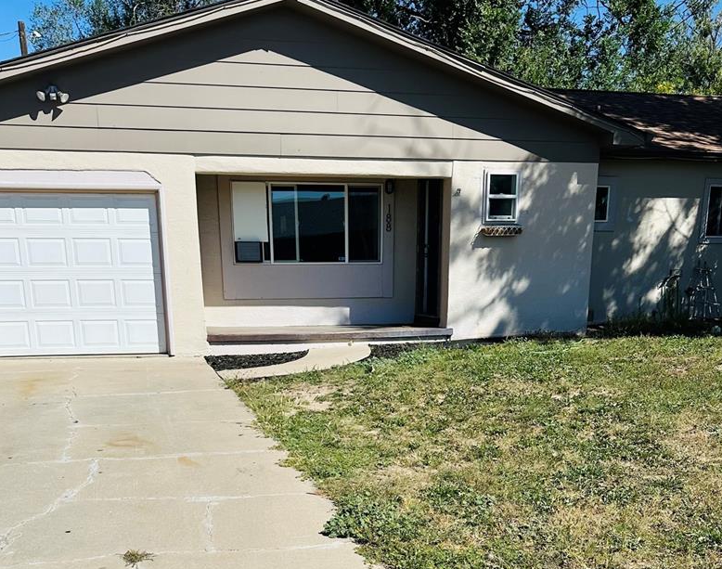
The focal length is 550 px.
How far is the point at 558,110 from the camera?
7.94m

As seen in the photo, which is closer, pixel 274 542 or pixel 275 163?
pixel 274 542

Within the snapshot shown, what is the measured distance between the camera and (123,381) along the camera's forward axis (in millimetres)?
6712

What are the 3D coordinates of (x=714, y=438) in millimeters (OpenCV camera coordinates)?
(3002, 1307, 4708)

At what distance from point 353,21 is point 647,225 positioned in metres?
6.24

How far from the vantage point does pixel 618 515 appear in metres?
3.61

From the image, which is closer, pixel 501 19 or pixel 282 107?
pixel 282 107

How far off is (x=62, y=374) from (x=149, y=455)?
9.83ft

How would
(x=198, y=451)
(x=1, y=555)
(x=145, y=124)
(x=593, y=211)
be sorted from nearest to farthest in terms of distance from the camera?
(x=1, y=555) → (x=198, y=451) → (x=145, y=124) → (x=593, y=211)

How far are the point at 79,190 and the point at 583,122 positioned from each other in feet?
23.4

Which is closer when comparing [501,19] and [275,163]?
[275,163]

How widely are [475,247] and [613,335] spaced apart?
2674 millimetres

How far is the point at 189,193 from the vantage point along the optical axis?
7410 mm

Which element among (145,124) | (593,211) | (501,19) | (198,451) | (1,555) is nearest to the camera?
(1,555)

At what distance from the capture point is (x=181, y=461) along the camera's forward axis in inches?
179

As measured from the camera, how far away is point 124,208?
24.1 feet

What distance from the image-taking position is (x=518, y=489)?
156 inches

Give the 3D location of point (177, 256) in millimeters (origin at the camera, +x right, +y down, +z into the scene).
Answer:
(-2507, -384, 7495)

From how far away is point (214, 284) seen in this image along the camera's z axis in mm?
8832

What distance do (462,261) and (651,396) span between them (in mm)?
3392

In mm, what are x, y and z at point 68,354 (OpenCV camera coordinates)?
(-4022, 953, 7569)

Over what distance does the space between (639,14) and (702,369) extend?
13.2 m

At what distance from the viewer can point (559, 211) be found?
8499mm
